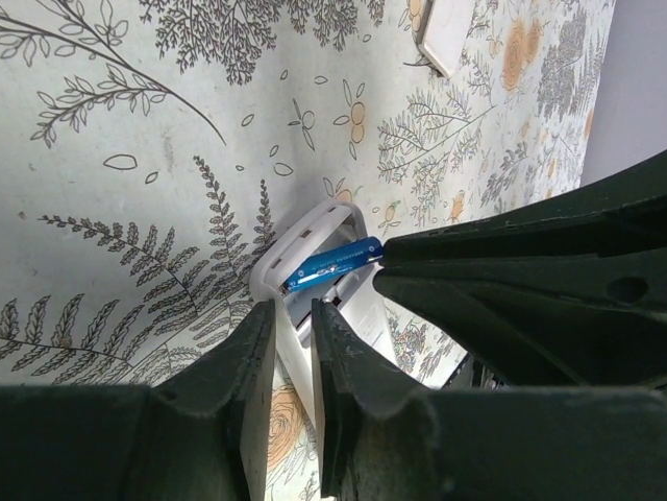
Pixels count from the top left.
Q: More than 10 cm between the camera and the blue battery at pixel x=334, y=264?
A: Yes.
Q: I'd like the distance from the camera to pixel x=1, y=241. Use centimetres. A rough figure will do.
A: ~9 cm.
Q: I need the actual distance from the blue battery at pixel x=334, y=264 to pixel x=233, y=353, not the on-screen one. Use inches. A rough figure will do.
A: ~3 in.
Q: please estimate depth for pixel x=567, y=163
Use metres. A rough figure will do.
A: ~0.56 m.
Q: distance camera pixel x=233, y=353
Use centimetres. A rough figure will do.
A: ~9 cm.
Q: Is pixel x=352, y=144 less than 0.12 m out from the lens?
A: No.
